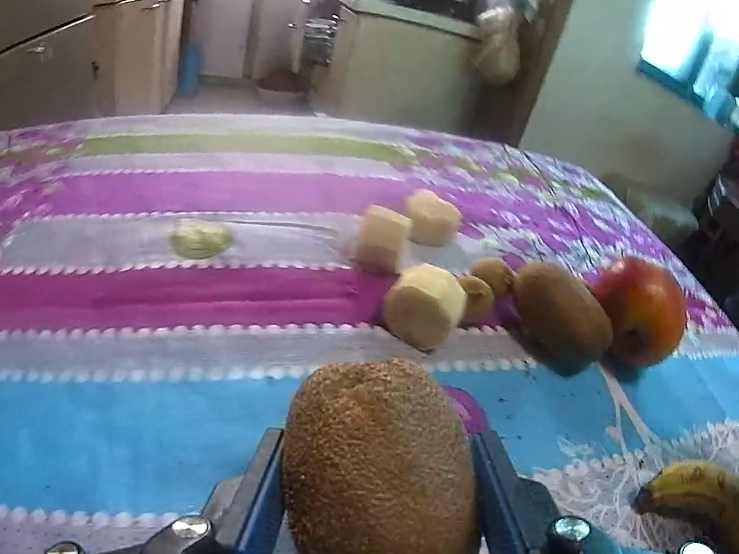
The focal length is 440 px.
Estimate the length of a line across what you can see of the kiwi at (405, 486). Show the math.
Actual size: about 4.5 cm
Edge pixels: (283, 496), (475, 481)
Apparent size = sqrt((475 - 283)^2 + (496 - 481)^2) = 193 px
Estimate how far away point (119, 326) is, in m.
0.187
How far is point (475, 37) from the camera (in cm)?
124.0
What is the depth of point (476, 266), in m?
0.253
